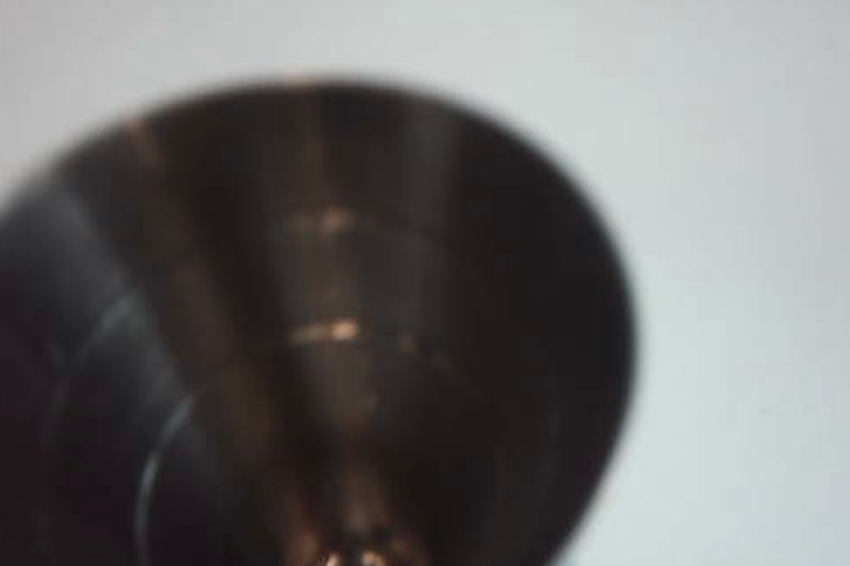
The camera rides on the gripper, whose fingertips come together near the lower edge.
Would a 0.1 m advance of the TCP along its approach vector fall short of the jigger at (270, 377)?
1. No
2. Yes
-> 1. No
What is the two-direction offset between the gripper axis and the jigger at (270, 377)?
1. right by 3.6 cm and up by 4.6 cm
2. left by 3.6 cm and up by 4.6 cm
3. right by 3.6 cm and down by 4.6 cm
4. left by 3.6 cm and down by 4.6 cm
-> 4. left by 3.6 cm and down by 4.6 cm
